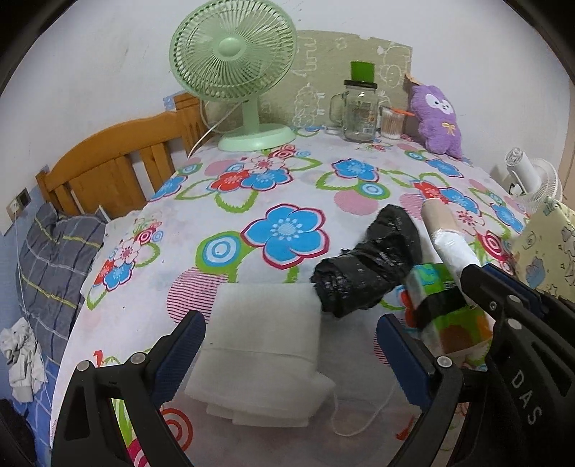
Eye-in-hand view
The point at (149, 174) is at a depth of 56.8cm.
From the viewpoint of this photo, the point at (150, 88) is 39.8cm away.
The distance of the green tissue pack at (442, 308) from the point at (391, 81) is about 59.7cm.
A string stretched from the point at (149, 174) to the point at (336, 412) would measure 74.5cm.
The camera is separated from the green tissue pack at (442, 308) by 11.8cm.
